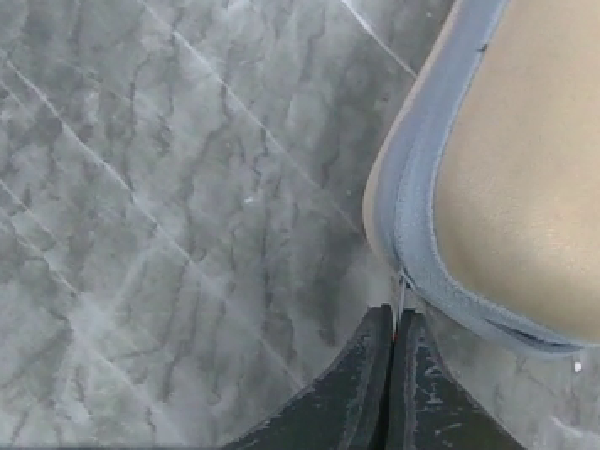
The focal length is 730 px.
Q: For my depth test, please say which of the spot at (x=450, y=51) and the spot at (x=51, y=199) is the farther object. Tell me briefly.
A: The spot at (x=51, y=199), by depth.
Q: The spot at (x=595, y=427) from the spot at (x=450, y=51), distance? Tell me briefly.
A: Around 0.109 m.
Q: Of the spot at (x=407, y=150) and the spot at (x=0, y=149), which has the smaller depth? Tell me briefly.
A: The spot at (x=407, y=150), it seems.
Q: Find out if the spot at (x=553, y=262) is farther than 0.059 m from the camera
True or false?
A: True.
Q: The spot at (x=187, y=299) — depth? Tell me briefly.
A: Approximately 0.178 m.
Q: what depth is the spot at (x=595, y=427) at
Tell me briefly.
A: That's 0.180 m.
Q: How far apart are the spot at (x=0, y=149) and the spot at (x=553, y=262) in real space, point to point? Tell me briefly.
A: I get 0.128 m.
